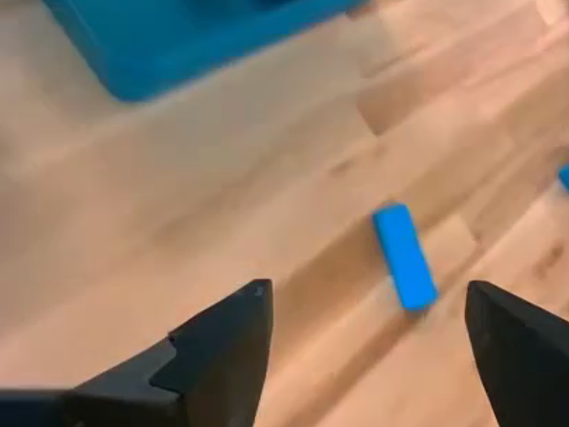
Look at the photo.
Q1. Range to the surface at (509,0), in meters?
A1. About 0.457m.

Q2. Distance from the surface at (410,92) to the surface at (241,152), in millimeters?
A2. About 163mm.

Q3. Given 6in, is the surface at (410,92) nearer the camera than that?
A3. No.

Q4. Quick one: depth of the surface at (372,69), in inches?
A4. About 14.6in.

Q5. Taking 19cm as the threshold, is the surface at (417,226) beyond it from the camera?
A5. Yes.

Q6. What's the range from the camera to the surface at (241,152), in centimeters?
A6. About 31.3cm.

